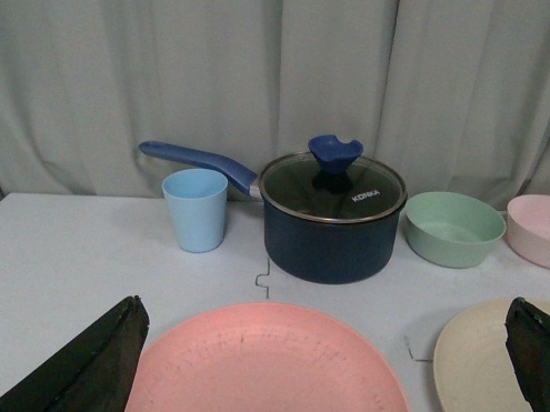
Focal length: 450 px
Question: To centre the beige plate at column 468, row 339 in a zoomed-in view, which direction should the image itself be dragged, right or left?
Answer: left

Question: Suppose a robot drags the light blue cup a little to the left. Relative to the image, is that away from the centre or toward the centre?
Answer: away from the centre

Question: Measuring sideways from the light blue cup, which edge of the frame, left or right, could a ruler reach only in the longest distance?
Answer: right

